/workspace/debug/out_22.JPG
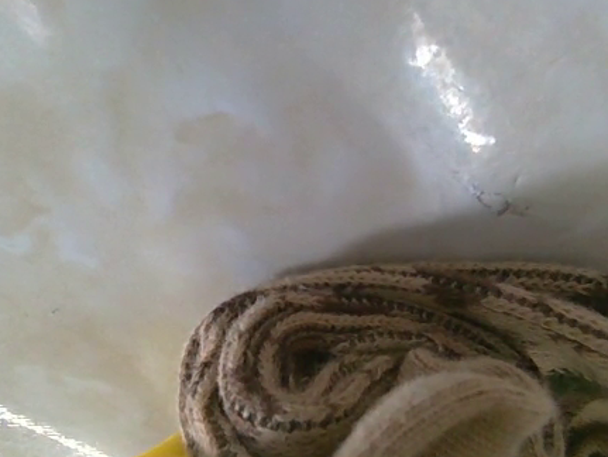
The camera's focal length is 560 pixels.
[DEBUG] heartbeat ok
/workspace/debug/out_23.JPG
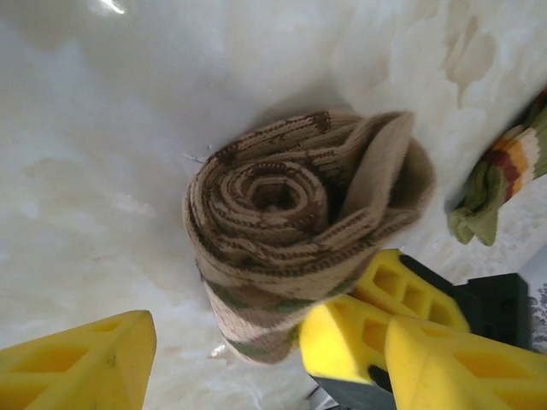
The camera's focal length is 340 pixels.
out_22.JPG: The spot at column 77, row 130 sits 6.8 centimeters from the camera.
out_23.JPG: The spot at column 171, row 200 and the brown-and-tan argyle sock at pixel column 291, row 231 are 4.5 centimeters apart.
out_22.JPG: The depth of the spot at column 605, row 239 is 8.8 centimeters.
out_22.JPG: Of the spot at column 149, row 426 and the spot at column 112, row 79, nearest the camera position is the spot at column 112, row 79.
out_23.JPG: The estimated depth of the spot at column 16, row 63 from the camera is 6.7 centimeters.
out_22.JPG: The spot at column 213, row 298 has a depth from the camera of 8.8 centimeters.
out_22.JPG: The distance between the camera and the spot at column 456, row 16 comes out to 6.4 centimeters.
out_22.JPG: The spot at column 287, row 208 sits 7.8 centimeters from the camera.
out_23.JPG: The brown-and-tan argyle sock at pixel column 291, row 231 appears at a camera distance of 8.2 centimeters.
